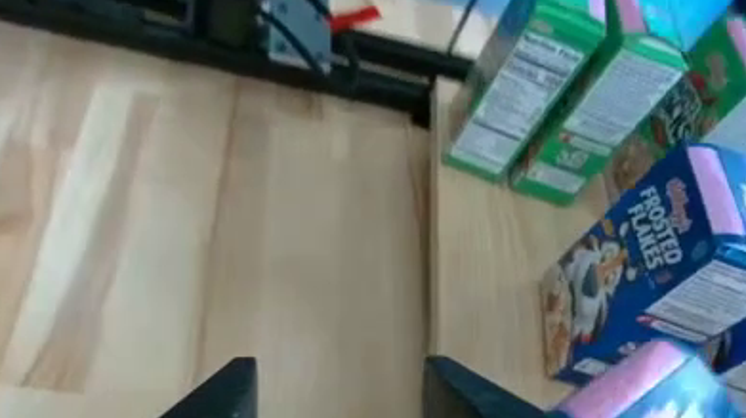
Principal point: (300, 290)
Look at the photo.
Determine the 3D coordinates of the pink strip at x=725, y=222 in the camera frame, defined as x right, y down, z forward, and express them in inches.
7.0, -1.0, 10.1
